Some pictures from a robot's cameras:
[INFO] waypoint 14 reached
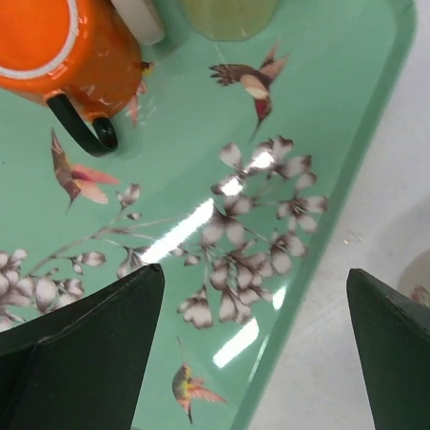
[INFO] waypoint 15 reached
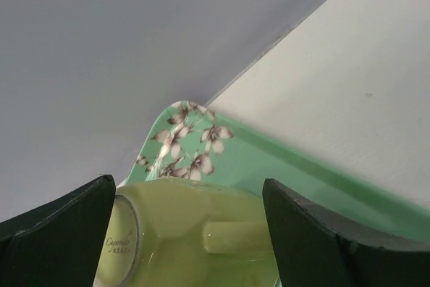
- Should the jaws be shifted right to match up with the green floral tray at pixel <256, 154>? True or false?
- True.
